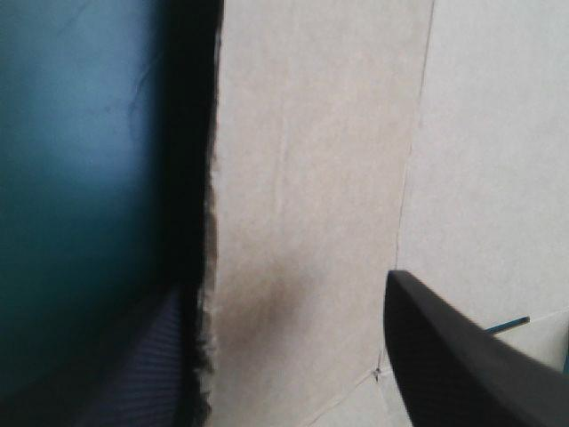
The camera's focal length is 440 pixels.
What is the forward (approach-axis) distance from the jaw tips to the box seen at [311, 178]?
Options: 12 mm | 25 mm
25 mm
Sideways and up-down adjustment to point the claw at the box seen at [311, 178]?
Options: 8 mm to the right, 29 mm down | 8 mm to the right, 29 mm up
8 mm to the right, 29 mm up
